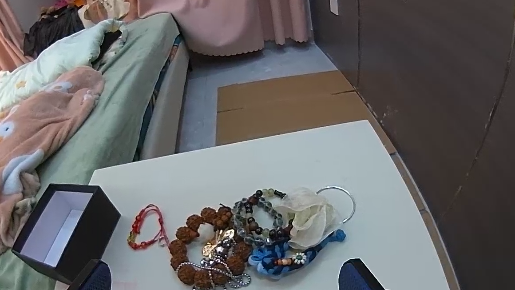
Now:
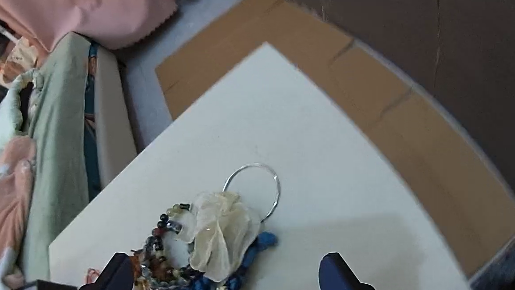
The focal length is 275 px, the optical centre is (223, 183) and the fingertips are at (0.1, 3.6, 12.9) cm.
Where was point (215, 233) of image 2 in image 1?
[318, 213]
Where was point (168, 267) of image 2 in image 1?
[257, 227]
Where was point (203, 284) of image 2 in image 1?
[282, 248]
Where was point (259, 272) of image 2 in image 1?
[326, 255]
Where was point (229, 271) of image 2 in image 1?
[316, 242]
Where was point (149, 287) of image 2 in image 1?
[231, 236]
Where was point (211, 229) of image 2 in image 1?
[316, 209]
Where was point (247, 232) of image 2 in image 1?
[331, 224]
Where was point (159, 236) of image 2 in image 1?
[251, 203]
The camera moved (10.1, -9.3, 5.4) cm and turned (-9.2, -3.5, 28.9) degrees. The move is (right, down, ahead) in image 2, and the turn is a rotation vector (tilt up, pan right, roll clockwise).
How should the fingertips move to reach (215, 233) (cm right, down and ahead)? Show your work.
Same point in image 1: (318, 213)
Lens distortion: small
With the camera's turn undone = (318, 213) rotated by (9.2, 3.5, -28.9) degrees = (329, 115)
Shift in y = 115 - 233 = -118 px
Pixels from centre = 115 - 183 = -68 px
Depth = (focal length * move down - pixels from centre * move ahead) / shift = (275 * (-9.3) - (-68) * 5.4) / (-118) = (-2557.5 - (-367.2)) / (-118) = -2190.3 / (-118) = 18.6 cm
Right of the camera = (x - centre x) * depth / focal length = (215 - 223) * 18.6 / 275 = -0.5 cm
Down from the camera = (y - centre y) * depth / focal length = (233 - 183) * 18.6 / 275 = 3.4 cm
From the fingertips = (right, down, depth) - fingertips = (-0.5, 3.4, 18.6) - (0.1, 3.6, 12.9) = (-0.6, -0.2, 5.7) cm
Between the fingers? no
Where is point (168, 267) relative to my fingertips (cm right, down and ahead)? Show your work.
Same point in image 1: (257, 227)
Lens distortion: small
With the camera's turn undone = (257, 227) rotated by (9.2, 3.5, -28.9) degrees = (279, 158)
Shift in x = 279 - 168 = 111 px
Pixels from centre = 279 - 223 = 56 px
Depth = (focal length * move right - pixels from centre * move ahead) / shift = (275 * 10.1 - 56 * 5.4) / 111 = (2777.5 - 302.4) / 111 = 2475.1 / 111 = 22.3 cm
Right of the camera ~ -4.7 cm
Down from the camera ~ 7.2 cm
From the fingertips = (right, down, depth) - fingertips = (-4.7, 7.2, 22.3) - (0.1, 3.6, 12.9) = (-4.8, 3.6, 9.4) cm
Between the fingers? no
